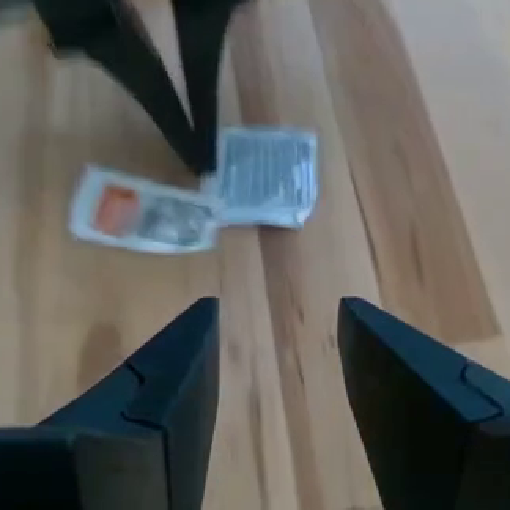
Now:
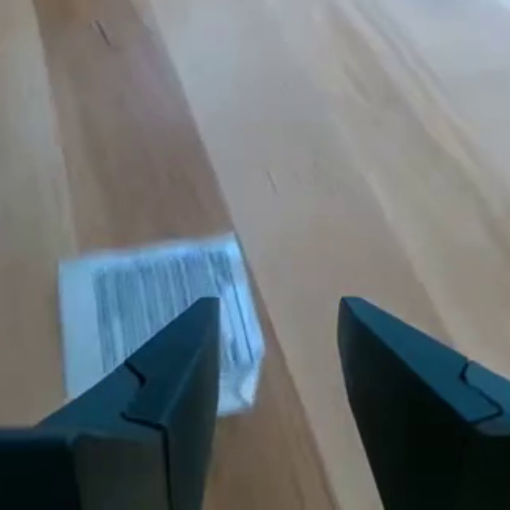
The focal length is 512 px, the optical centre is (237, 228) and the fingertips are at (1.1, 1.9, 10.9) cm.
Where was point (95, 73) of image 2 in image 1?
[350, 35]
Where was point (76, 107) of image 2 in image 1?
[340, 61]
